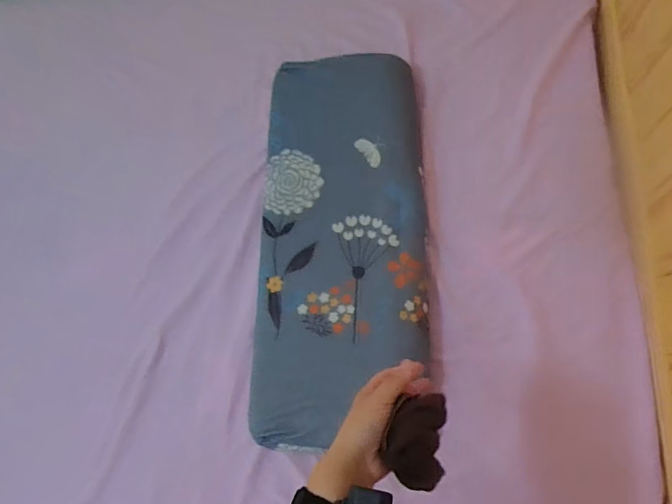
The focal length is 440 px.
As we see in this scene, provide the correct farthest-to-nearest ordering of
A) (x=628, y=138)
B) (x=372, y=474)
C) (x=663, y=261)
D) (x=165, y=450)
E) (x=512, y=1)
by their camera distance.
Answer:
(x=512, y=1) → (x=165, y=450) → (x=628, y=138) → (x=663, y=261) → (x=372, y=474)

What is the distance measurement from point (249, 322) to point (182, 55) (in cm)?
62.5

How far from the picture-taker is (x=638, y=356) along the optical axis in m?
0.704

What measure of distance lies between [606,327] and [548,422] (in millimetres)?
186

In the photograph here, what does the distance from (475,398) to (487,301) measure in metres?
0.168

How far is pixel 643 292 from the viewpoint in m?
0.700

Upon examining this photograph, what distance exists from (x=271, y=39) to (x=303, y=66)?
0.725 feet

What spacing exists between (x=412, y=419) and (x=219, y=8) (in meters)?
1.034

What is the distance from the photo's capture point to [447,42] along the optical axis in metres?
0.972

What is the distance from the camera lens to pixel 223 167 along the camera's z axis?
991 mm

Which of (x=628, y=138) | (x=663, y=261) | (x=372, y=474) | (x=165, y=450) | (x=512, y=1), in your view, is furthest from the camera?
(x=512, y=1)

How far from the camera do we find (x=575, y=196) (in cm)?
81.6

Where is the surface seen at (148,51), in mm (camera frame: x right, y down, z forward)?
(-404, -433, 943)

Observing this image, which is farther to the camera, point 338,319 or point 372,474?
point 338,319

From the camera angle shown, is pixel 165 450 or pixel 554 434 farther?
pixel 165 450

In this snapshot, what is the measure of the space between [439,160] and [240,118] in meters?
0.478

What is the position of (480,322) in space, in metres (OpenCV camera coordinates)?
(0.254, 0.124, 0.766)

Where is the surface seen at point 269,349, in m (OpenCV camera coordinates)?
(-0.115, 0.168, 0.755)

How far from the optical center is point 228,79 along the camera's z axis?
104.8cm

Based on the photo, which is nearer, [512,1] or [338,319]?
[338,319]

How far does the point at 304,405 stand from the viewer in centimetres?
72.3

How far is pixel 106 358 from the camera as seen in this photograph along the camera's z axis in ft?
2.637

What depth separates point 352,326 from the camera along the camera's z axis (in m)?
0.751
